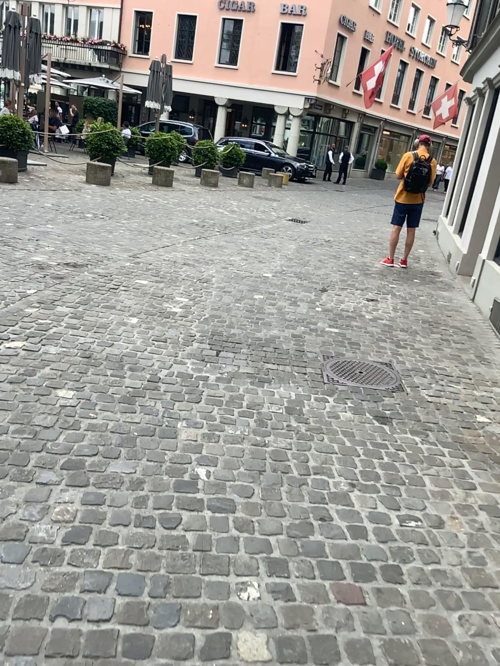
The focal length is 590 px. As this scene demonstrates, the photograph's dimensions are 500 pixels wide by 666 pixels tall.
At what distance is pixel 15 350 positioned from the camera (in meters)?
3.45

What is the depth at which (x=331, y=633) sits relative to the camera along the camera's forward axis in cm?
172

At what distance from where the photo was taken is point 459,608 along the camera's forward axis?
6.18ft

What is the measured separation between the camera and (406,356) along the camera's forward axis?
14.2 ft

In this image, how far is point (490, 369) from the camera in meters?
4.27

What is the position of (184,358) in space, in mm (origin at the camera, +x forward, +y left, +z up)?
(3686, 406, -163)

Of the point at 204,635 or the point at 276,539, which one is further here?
the point at 276,539

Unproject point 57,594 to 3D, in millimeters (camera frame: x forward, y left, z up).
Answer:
(1740, 562, -763)

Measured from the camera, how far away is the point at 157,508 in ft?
7.18

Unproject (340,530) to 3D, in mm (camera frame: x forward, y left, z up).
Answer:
(2202, -334, -734)

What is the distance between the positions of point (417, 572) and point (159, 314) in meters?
2.89

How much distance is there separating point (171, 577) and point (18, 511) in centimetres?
62

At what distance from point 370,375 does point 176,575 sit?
89.4 inches

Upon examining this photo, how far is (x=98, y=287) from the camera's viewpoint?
4.94 meters

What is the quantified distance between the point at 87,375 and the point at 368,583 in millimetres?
1919

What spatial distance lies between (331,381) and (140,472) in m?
1.60

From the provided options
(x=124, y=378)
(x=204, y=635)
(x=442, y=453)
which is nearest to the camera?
(x=204, y=635)

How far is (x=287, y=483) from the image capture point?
247 centimetres

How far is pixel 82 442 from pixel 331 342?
2279mm

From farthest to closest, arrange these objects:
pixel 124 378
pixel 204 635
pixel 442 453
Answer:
1. pixel 124 378
2. pixel 442 453
3. pixel 204 635

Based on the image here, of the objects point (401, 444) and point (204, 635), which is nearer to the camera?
point (204, 635)

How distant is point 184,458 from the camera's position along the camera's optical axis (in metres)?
2.55

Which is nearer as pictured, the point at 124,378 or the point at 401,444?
the point at 401,444
